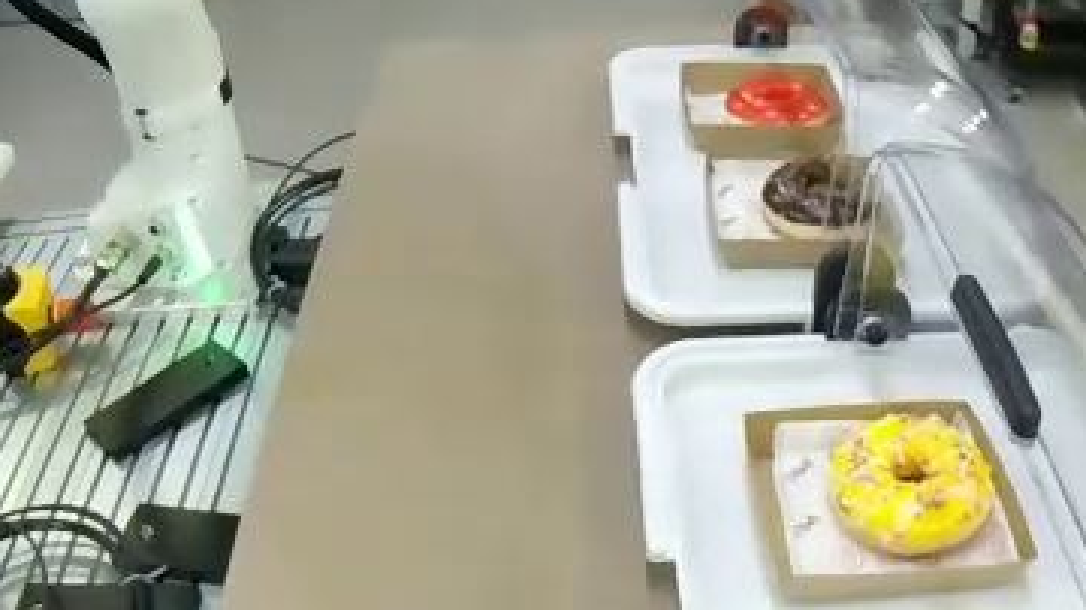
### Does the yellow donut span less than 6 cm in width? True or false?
False.

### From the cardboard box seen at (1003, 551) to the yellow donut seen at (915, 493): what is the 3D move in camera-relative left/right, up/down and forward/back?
Left 5.1 cm, up 3.3 cm and forward 0.1 cm.

